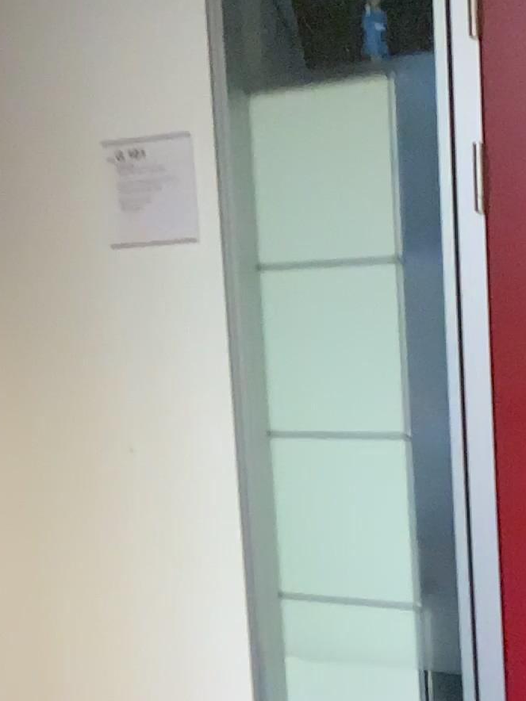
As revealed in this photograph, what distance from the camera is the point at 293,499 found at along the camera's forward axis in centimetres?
265

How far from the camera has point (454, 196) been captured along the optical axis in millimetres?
2301

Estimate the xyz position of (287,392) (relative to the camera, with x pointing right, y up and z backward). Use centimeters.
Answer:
(5, -9, -263)

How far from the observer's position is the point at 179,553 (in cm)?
265

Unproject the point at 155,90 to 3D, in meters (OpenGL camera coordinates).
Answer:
(-0.21, 0.52, -2.55)

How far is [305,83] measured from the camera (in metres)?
2.63

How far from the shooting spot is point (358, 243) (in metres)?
2.51

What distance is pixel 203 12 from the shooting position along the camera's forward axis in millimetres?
2488

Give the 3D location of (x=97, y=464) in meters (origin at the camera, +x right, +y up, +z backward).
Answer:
(-0.36, -0.25, -2.72)

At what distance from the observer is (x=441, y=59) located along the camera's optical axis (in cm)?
232

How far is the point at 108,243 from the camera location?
264 centimetres

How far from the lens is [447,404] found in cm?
235
